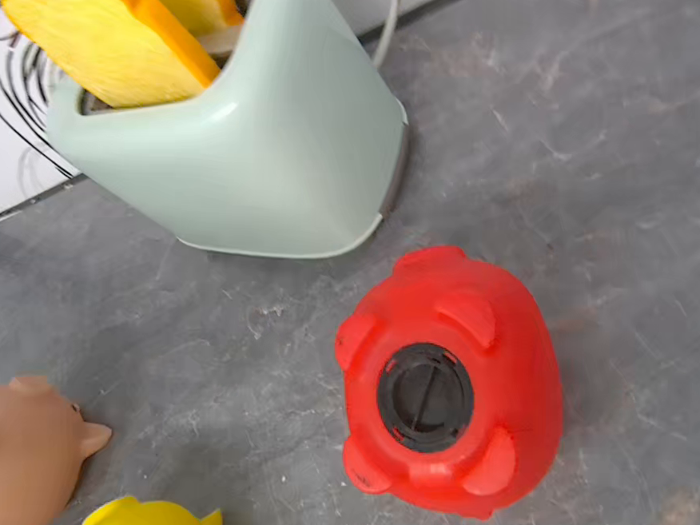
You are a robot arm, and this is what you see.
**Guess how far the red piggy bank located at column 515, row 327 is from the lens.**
23.9 cm

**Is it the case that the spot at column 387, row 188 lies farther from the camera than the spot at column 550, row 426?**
Yes

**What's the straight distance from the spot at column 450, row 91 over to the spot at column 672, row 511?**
28.9 cm

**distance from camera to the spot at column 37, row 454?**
39.8 cm

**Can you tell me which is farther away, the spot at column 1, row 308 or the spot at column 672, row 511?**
The spot at column 1, row 308

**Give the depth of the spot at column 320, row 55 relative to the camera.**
30.7 cm

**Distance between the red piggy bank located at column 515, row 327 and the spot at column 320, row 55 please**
17.6 cm

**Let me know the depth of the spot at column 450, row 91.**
41.9 cm

